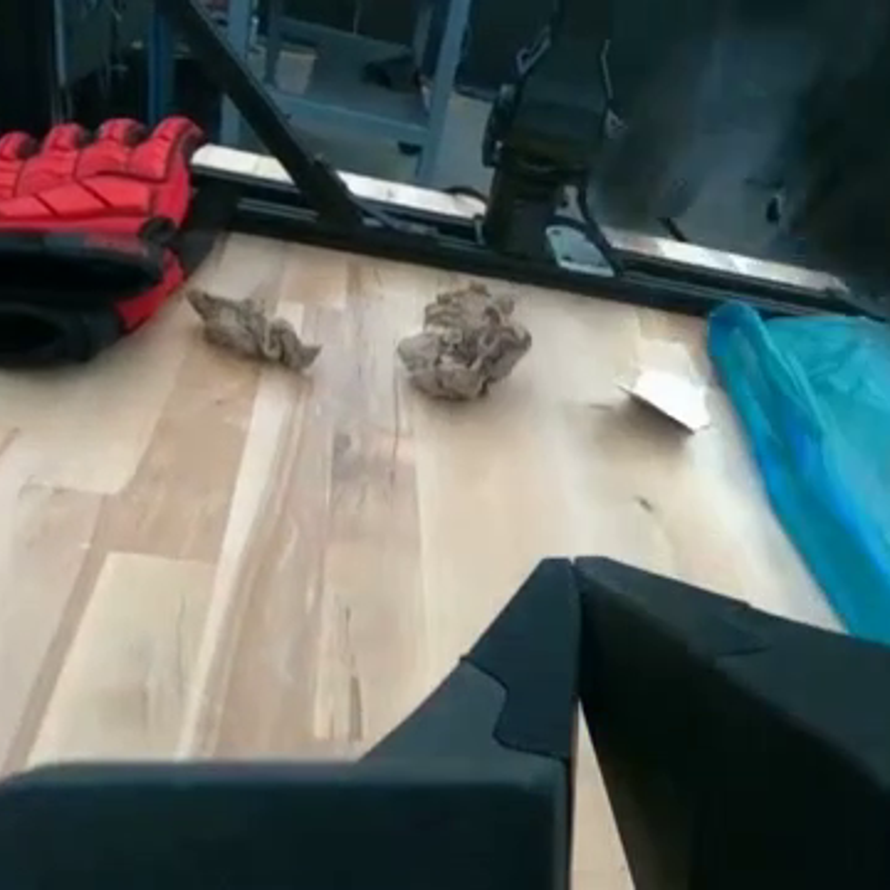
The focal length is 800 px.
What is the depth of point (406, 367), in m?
0.494
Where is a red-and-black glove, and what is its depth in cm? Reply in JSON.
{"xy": [63, 268], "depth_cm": 39.9}
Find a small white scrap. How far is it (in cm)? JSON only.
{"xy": [656, 386], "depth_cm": 56.0}
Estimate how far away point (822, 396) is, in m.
0.549
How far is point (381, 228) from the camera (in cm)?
62.0
